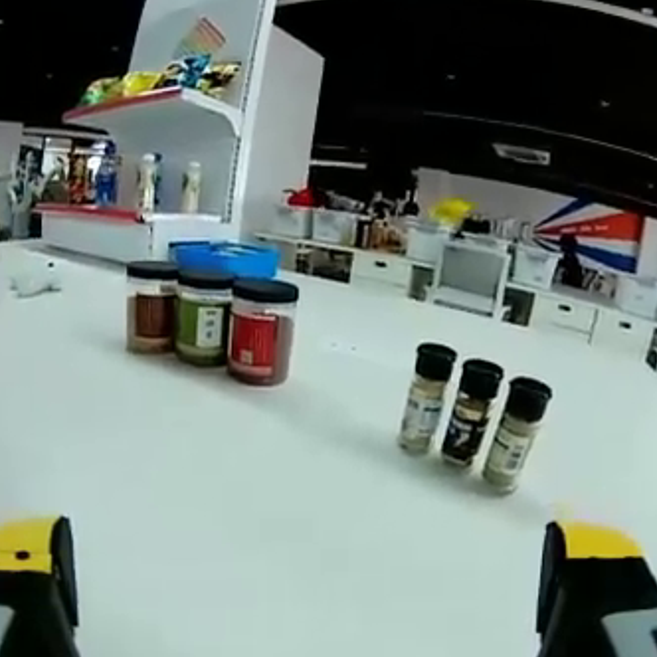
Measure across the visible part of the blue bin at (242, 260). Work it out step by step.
Real size ≈ 31.8 cm
Edge pixels: (170, 250), (278, 265)
Size in the image = √((278 − 170)² + (265 − 250)²) = 109 px
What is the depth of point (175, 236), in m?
1.16
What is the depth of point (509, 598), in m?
0.22
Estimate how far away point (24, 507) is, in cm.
23.8
